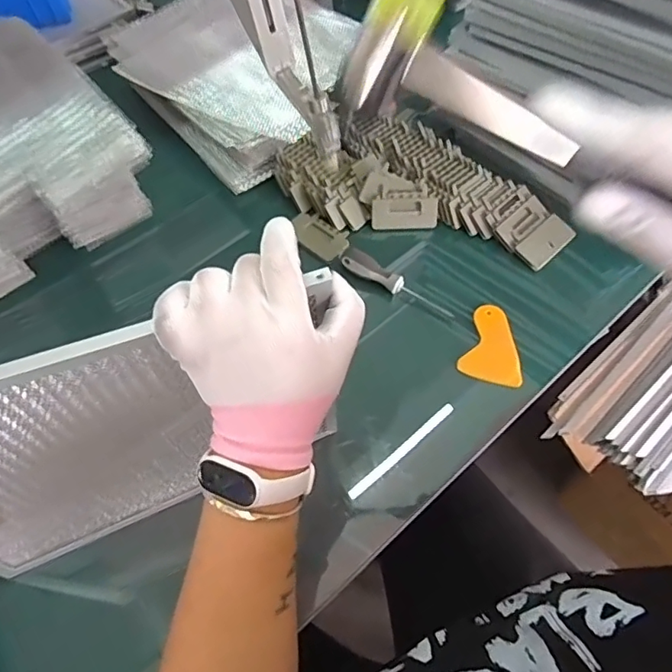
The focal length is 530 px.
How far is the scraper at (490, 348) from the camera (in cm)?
61.9
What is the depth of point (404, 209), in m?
0.701
